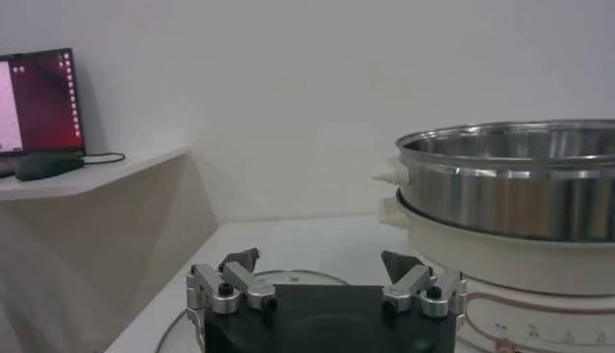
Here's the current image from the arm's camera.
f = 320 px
(1) Find the depth of the spot at pixel (x=35, y=141). [meters] Round it.
Solution: Close to 0.79 m.
(2) What depth would a depth sensor at the camera report for the spot at pixel (x=282, y=139)? [meters] Round it.
Solution: I'd say 0.76 m.
(3) I want to know how far the spot at pixel (x=398, y=48) is from the camera. [meters] Round it.
Solution: The camera is 0.68 m from the spot at pixel (x=398, y=48).
(4) What is the true 3D distance from the spot at pixel (x=35, y=141) to the spot at pixel (x=398, y=48)? [meters] Round it.
Solution: Just about 0.91 m.
(5) Which one is farther, camera-wise: the spot at pixel (x=91, y=203) or the spot at pixel (x=570, y=172)?
Solution: Farther: the spot at pixel (x=91, y=203)
